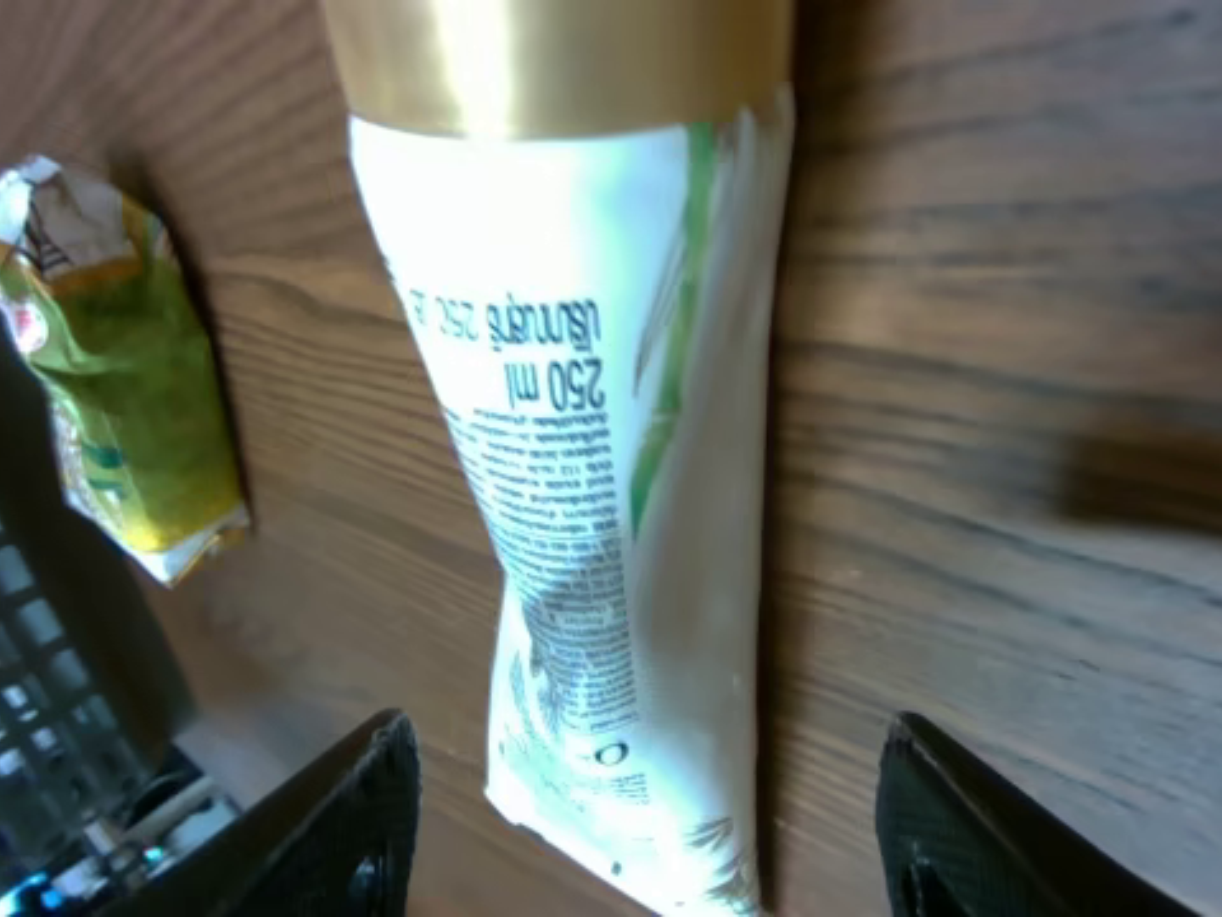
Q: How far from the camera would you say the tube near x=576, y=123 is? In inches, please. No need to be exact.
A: 3 in.
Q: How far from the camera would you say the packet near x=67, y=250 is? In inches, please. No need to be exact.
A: 8 in.
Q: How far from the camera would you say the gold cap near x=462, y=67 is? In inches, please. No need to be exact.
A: 3 in.
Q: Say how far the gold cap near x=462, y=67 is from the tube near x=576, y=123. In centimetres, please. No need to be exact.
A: 1 cm.
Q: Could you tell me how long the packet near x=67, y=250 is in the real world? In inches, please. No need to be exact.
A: 5 in.
